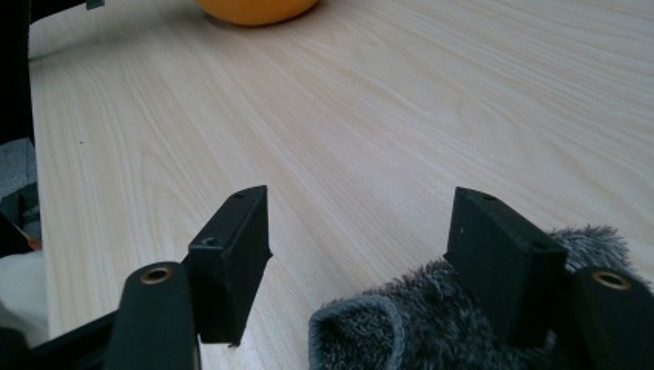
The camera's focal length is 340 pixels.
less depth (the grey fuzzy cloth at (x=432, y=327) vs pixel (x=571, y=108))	grey fuzzy cloth at (x=432, y=327)
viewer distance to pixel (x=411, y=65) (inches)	9.3
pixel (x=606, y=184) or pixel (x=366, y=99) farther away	pixel (x=366, y=99)
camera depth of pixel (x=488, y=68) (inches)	8.7
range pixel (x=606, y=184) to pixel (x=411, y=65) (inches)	5.4
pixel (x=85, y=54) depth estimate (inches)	13.2
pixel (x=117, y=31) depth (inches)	14.2
